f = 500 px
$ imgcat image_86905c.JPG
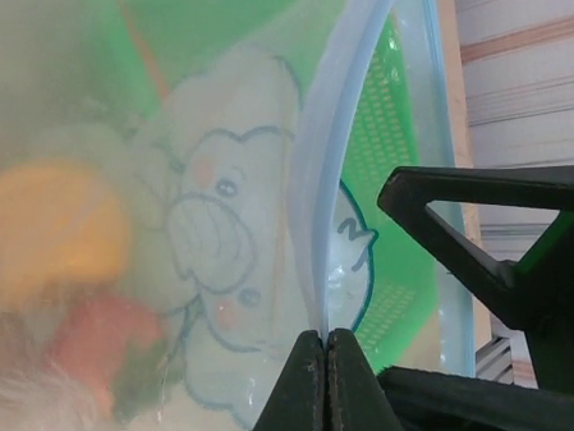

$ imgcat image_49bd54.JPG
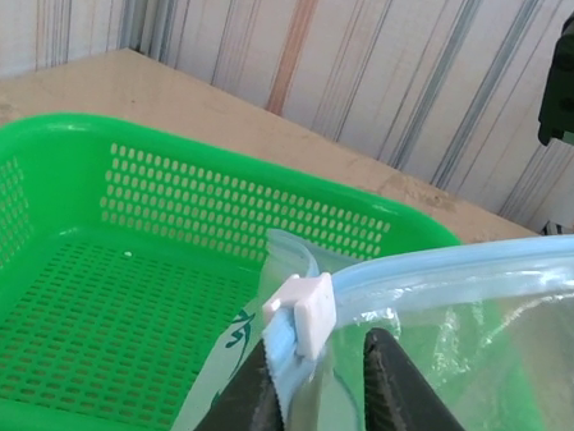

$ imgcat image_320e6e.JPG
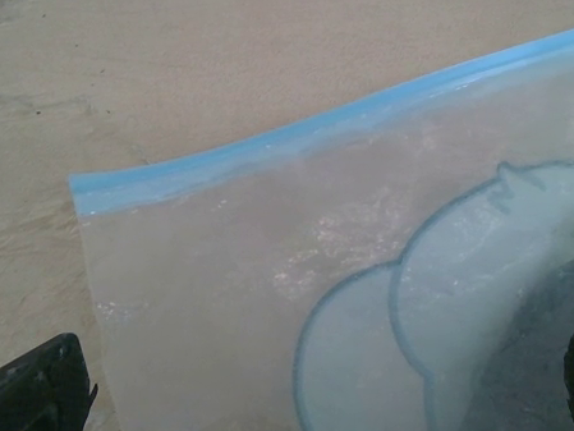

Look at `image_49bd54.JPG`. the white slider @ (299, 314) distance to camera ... 8.2 cm
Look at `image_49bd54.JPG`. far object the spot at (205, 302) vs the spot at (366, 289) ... The spot at (205, 302)
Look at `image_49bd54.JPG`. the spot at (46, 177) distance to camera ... 39.5 cm
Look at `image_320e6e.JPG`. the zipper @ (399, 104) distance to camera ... 23.1 cm
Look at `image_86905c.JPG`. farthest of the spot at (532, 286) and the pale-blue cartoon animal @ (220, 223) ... The pale-blue cartoon animal @ (220, 223)
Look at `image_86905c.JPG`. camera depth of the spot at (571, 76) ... 68.8 cm
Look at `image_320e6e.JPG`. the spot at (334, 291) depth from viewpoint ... 17.8 cm
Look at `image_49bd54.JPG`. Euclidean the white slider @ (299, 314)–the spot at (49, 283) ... 35.1 cm
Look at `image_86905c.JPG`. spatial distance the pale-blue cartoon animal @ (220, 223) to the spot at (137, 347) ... 9.5 cm
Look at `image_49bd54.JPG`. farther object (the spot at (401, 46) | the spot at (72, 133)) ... The spot at (401, 46)
